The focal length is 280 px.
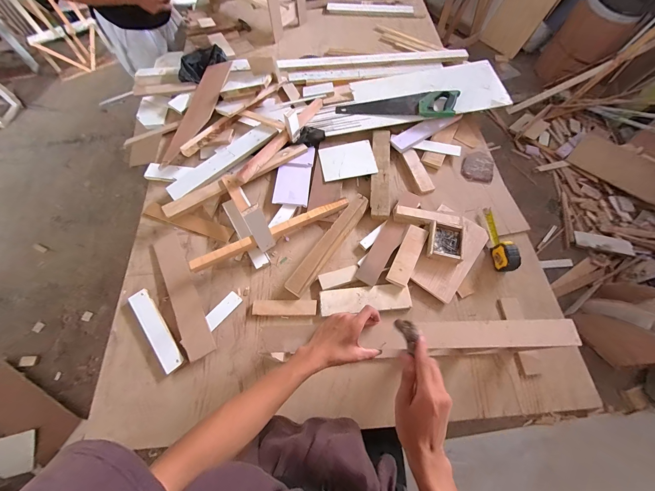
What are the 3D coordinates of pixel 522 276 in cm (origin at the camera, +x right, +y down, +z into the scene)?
(55.3, 8.8, 78.1)

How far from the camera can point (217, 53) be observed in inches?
44.75

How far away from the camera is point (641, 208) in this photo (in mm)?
1667

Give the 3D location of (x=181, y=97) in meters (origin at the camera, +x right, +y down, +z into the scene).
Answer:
(-0.586, -0.598, 1.111)

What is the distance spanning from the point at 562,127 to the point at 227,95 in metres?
2.25

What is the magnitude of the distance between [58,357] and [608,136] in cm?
355.2

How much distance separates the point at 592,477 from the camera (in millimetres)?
1061

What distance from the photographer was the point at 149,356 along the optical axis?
0.70m

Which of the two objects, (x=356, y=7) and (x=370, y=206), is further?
(x=356, y=7)

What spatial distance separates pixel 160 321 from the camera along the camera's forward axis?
0.74 metres

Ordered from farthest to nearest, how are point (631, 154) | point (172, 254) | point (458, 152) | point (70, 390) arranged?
point (631, 154) > point (70, 390) > point (458, 152) > point (172, 254)

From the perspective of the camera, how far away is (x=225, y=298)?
0.75 m

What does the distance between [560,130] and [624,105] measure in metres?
0.43

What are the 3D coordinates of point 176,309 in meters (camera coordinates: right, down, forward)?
(-0.398, 0.170, 0.728)

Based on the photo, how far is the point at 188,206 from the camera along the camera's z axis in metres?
0.85

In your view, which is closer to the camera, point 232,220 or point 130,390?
point 130,390

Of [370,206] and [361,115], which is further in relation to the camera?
[361,115]

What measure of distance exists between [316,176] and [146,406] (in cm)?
78.9

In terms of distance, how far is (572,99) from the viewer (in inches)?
78.89

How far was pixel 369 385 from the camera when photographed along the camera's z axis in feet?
2.15

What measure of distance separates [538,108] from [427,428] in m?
2.53

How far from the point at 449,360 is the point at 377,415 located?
0.22 meters

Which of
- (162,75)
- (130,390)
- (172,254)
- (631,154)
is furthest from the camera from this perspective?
(631,154)
